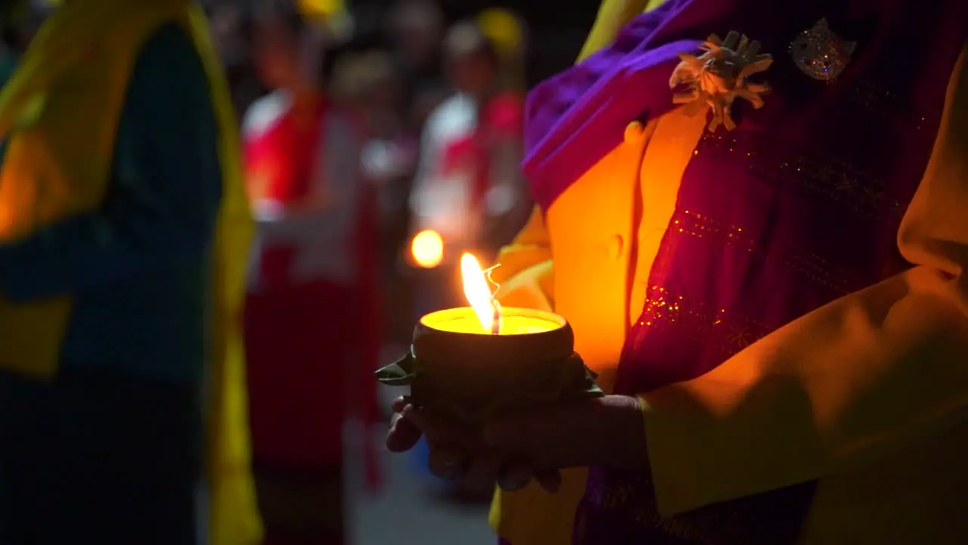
Determine the distance from the candle holder bowl at pixel 489,368 to the flower shaped ornament at pixel 720,78. Give it in metres. Round it.
Answer: 0.3 m
How far into the scene is the blurred person in background at pixel 469,161, counting from the camera? Give it in metres. Round it.
Answer: 4.4 m
Would point 571,147 be farther from the viewpoint than the candle holder bowl at pixel 489,368?
Answer: yep
Estimate how far from the lens the flower shaped ornament at pixel 720,78 is. Give it in metres. Round it.
Answer: 1.2 m
